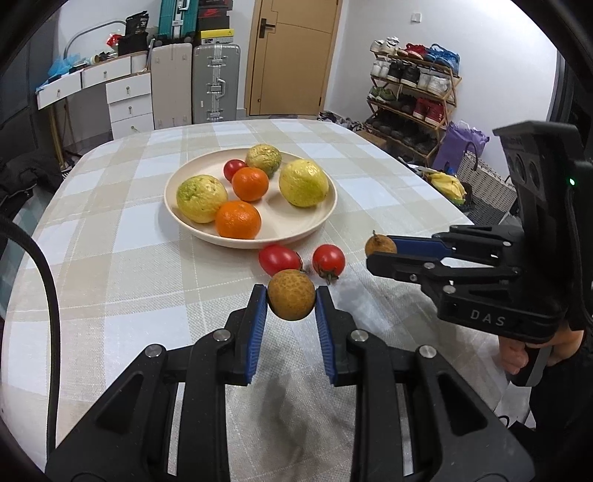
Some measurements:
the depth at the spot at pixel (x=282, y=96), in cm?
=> 253.2 centimetres
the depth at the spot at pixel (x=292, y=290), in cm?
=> 11.4 centimetres
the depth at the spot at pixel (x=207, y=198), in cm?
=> 23.4 centimetres
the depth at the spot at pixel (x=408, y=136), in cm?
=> 162.1 centimetres
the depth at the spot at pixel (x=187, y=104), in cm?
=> 167.8 centimetres
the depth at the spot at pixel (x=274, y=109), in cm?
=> 263.2 centimetres
